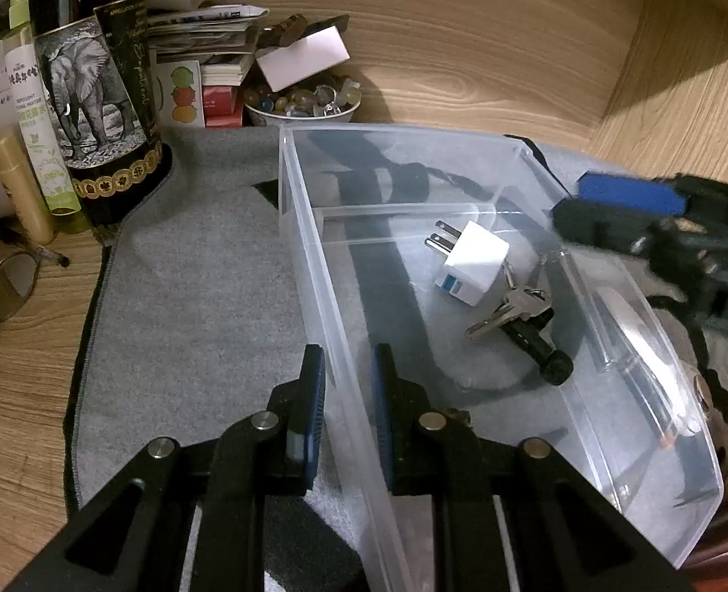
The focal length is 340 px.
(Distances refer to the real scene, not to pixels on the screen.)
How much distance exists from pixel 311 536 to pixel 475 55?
17.68 inches

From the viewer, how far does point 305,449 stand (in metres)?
0.071

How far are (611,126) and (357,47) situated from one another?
40.8 centimetres

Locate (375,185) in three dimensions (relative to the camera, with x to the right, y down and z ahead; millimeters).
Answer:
(8, -67, 201)

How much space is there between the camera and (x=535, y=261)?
0.237 metres

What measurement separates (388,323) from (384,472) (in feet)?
0.387

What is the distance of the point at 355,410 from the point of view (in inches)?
3.27

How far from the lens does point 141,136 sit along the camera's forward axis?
15.2cm

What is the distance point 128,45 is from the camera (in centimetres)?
10.7

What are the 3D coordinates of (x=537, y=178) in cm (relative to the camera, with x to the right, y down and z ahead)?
(11.3, -7.3, 19.1)

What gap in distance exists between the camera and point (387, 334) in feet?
0.600

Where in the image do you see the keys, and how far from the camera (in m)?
[509,308], 0.181 m

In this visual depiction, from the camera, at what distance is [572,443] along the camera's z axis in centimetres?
15.9

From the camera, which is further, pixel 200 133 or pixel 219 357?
pixel 200 133

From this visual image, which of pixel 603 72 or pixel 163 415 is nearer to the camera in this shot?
pixel 163 415

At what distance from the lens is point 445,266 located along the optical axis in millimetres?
184

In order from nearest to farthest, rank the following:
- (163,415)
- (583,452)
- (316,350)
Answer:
(316,350) → (163,415) → (583,452)

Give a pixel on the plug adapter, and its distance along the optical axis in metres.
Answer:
(470,260), 0.181 metres
